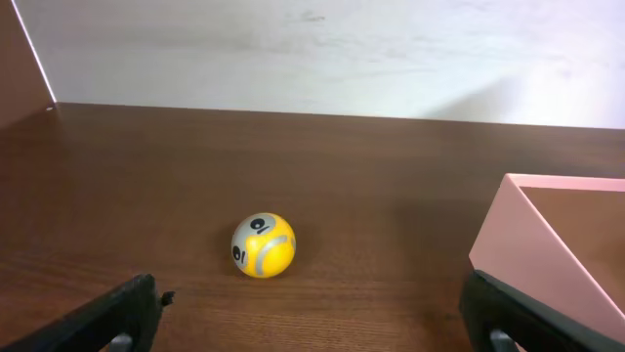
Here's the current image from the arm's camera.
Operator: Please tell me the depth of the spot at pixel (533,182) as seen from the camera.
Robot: That's 26.7cm.
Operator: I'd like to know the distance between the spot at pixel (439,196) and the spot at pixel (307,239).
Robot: Roughly 19.0cm in a straight line.
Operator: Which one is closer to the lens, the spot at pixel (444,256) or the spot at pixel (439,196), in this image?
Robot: The closer one is the spot at pixel (444,256).
